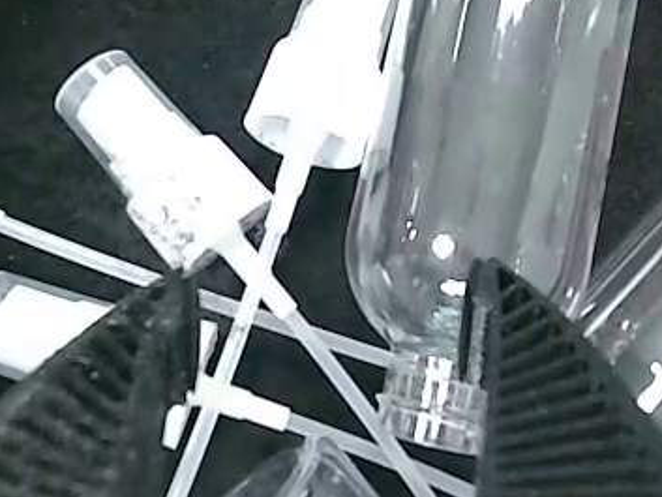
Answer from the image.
Prompt: Depth estimate for the spot at pixel [541, 70], please.
(A) 11.6 inches
(B) 6.0 inches
Response: (B)

Prompt: Depth estimate for the spot at pixel [231, 421], please.
(A) 7.0 inches
(B) 11.5 inches
Response: (A)

Prompt: Depth estimate for the spot at pixel [567, 284], please.
(A) 3.6 inches
(B) 6.1 inches
Response: (B)

Prompt: Depth estimate for the spot at pixel [74, 21], please.
(A) 7.2 inches
(B) 11.1 inches
Response: (A)

Prompt: Depth estimate for the spot at pixel [304, 14], please.
(A) 7.0 inches
(B) 4.7 inches
(C) 10.6 inches
(D) 3.1 inches
Response: (A)

Prompt: Depth estimate for the spot at pixel [522, 182], please.
(A) 3.3 inches
(B) 5.9 inches
(C) 10.5 inches
Response: (B)

